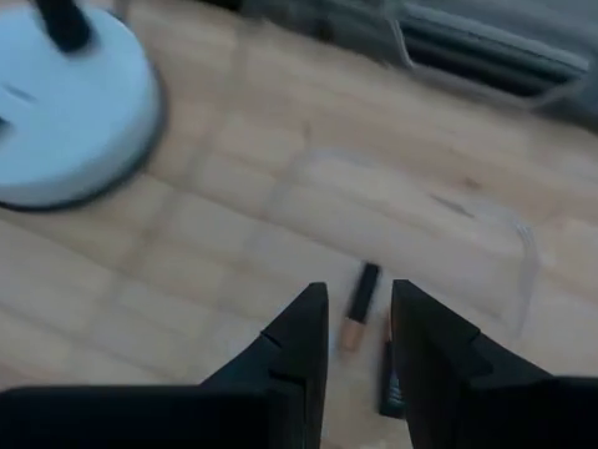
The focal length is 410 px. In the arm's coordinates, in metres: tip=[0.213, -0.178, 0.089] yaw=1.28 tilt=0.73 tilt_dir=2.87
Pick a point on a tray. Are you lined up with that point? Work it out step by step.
Tray: at (434, 251)
Where the gripper would land if lowered vertically: (337, 335)
Gap right in the image ~ 0.052 m
Gap up in the image ~ 0.044 m
Image right, in the arm's axes = (cos(yaw), sin(yaw)) = (cos(1.28), sin(1.28)) = (0.287, 0.958)
Image up, in the arm's axes = (-sin(yaw), cos(yaw)) = (-0.958, 0.287)
Move = gap right * image right + gap up * image up = 0.052 * (0.287, 0.958) + 0.044 * (-0.958, 0.287) = (-0.027, 0.062) m
New position = tip + move = (0.213, -0.178) + (-0.027, 0.062) = (0.186, -0.116) m
Distance to move = sqrt((-0.027)**2 + 0.062**2) = 0.068 m
Lined up (within 0.02 m)? 0.068 >= 0.02, so no
